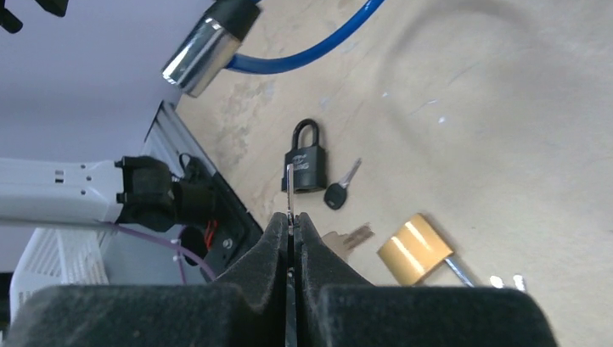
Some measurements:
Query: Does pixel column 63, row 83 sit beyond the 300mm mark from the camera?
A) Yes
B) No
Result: A
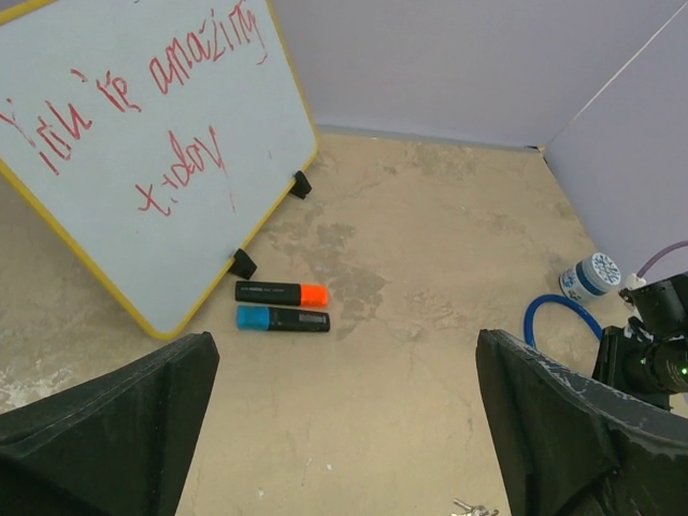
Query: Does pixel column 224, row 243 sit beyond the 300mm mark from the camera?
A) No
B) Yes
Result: B
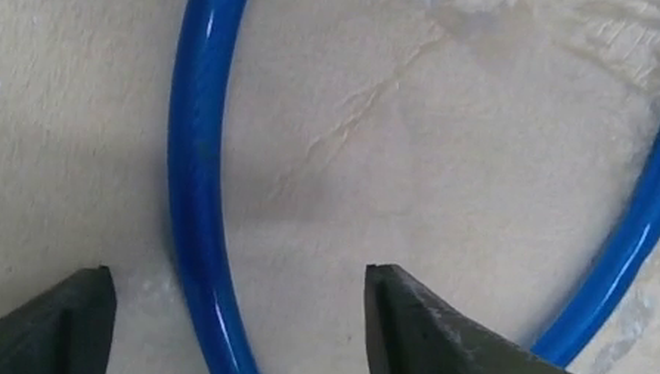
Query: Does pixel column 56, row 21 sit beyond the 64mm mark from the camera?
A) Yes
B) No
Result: A
